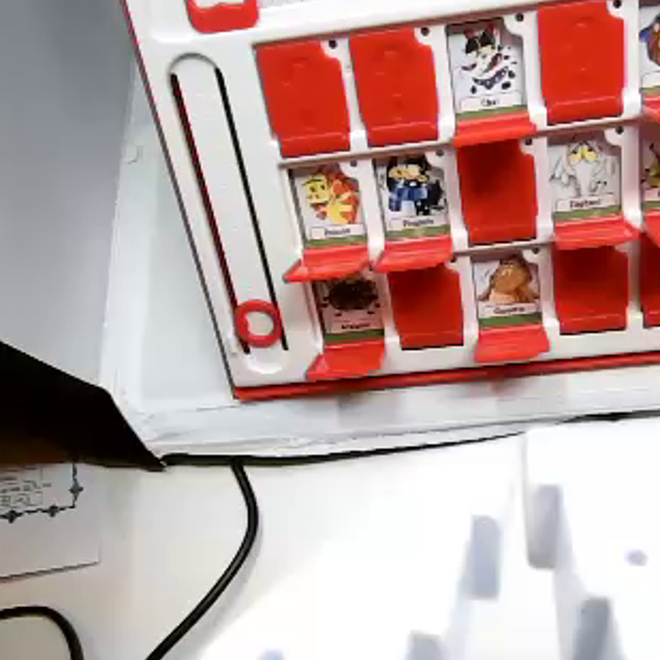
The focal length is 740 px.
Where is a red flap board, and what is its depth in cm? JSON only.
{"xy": [300, 77], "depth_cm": 25.9}
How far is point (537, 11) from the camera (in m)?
0.25
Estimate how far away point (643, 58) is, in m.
0.25
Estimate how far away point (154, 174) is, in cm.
37.2
